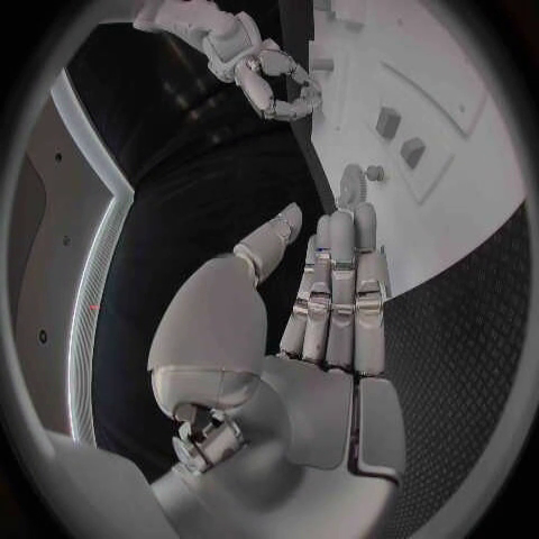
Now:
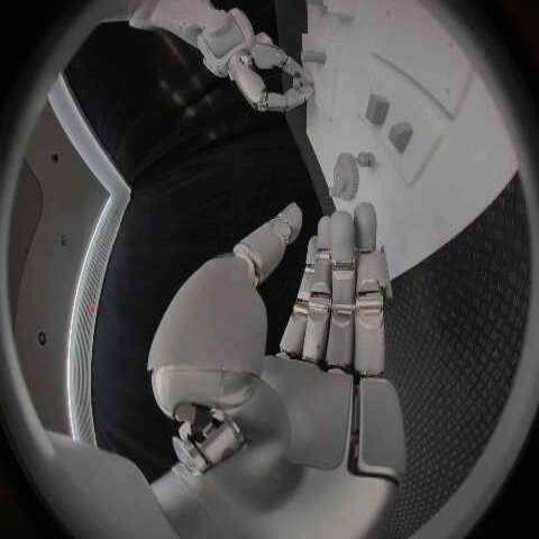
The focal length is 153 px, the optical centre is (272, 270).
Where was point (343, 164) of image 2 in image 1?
[350, 175]
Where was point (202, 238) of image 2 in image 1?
[204, 242]
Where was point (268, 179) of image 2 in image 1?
[272, 185]
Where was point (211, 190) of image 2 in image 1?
[214, 194]
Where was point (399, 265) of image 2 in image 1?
[407, 280]
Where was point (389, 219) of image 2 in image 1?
[397, 234]
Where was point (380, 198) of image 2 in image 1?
[388, 212]
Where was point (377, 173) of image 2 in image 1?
[387, 187]
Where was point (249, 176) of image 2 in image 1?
[253, 182]
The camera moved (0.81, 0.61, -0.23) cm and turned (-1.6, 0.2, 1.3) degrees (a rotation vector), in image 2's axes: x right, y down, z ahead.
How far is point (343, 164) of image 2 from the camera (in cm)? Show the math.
In image 1: (350, 175)
Lens distortion: too large to triangulate
Depth by eye ≈ 19.3 cm
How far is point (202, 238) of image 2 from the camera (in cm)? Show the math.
In image 1: (204, 242)
Lens distortion: small
Without the rotation = (204, 242) rotated by (1.6, -0.2, -1.3) degrees = (202, 239)
Shift in y = 239 - 238 = 1 px, too small to triangulate
Depth by eye ≈ 98.5 cm
